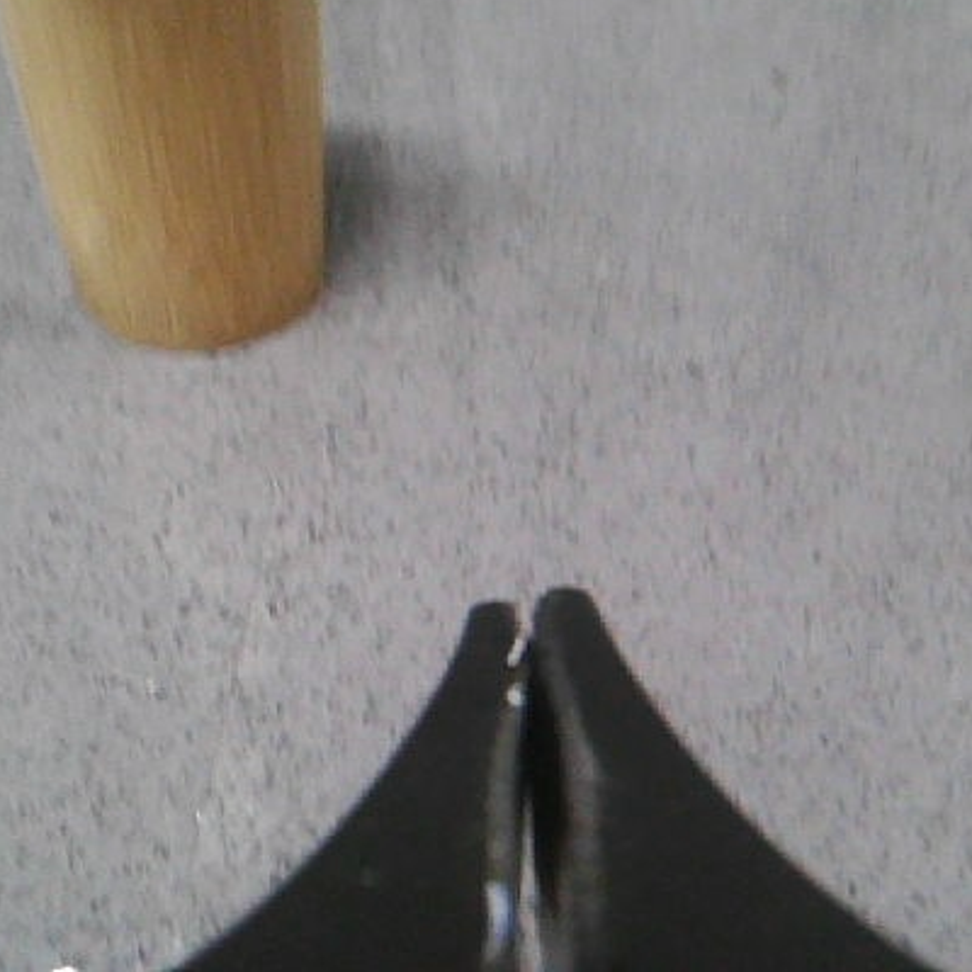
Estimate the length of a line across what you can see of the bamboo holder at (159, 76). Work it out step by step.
True size ≈ 7.9 cm
Opposite edges: (22, 110), (321, 26)
Apparent size = √((321 - 22)² + (110 - 26)²) = 311 px
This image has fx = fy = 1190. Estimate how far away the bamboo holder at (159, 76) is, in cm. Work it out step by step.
Depth = focal length · true size / apparent size = 1190 · 7.9 / 311 = 30.2 cm
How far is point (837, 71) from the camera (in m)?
0.508
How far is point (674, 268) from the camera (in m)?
0.412
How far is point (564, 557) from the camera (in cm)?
32.5
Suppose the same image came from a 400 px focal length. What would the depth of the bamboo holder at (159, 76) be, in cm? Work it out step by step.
Depth = focal length · true size / apparent size = 400 · 7.9 / 311 = 10.2 cm
